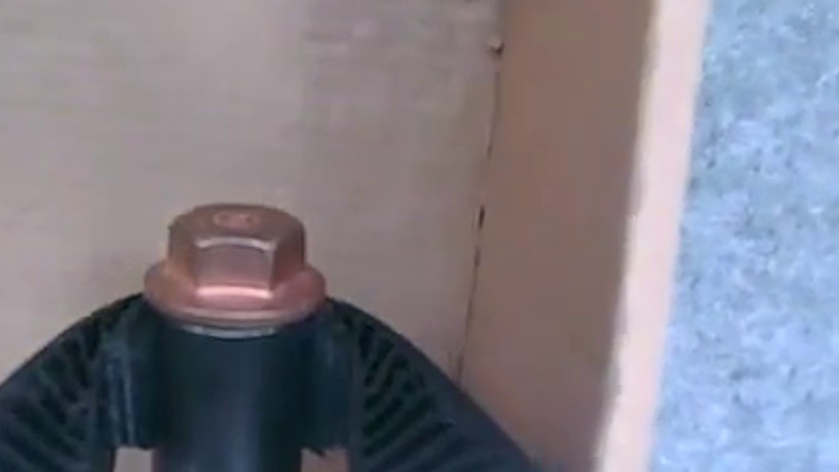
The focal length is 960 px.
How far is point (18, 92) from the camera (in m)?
0.155
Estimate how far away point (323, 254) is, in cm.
15.6
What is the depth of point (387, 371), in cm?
11.0
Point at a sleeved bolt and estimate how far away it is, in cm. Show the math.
Pixel: (228, 271)
Edges: (235, 205), (235, 322)
Apparent size = 322 - 205 = 117 px
True size ~ 1.5 cm
Distance from the camera = focal length * true size / apparent size = 960 * 1.5 / 117 = 12.3 cm
